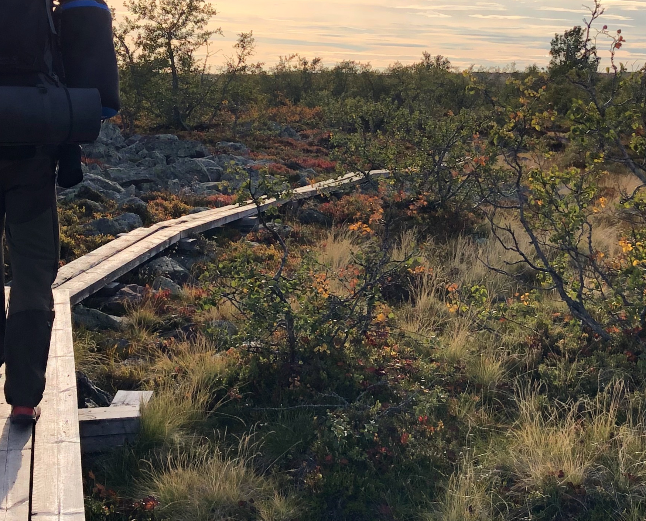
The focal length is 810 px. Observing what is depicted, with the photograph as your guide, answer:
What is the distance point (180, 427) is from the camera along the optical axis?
546 centimetres

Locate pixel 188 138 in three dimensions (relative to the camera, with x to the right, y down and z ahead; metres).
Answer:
(-3.59, -3.27, 21.53)

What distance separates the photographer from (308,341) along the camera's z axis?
20.7 feet

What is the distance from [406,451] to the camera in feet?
17.1

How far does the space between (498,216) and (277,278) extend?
730cm

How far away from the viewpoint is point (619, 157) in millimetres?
6874

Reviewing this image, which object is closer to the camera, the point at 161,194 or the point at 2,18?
the point at 2,18

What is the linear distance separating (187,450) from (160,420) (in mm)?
349

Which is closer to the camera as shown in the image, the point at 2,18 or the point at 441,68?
the point at 2,18

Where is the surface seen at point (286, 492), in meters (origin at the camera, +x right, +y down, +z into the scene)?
(-0.21, 1.35, 4.83)

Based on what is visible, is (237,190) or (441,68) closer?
(237,190)

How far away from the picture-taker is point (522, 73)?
33.3 ft

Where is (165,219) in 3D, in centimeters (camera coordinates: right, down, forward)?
(-227, -60, 1170)

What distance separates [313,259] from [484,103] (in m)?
11.9

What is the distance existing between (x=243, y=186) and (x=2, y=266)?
6.71 feet

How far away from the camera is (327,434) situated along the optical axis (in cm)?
532

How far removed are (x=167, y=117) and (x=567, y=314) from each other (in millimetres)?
17732

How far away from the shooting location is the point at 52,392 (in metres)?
5.11

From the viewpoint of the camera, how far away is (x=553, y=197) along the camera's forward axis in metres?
6.71

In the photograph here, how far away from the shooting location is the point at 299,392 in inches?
234

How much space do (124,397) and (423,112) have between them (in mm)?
11837

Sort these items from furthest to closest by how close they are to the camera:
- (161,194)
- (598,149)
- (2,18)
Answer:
(161,194)
(598,149)
(2,18)

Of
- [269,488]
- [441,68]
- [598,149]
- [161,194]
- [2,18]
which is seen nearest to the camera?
[2,18]
